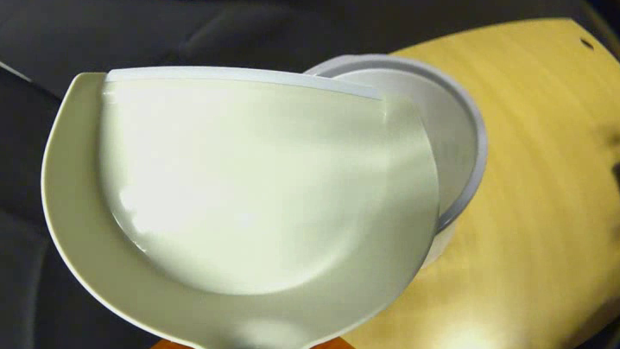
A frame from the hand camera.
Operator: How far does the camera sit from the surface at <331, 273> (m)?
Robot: 0.134 m
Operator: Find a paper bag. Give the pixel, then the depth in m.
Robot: not found
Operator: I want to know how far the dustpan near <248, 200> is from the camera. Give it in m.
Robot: 0.133 m
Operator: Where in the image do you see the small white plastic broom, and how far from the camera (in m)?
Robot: small white plastic broom not visible
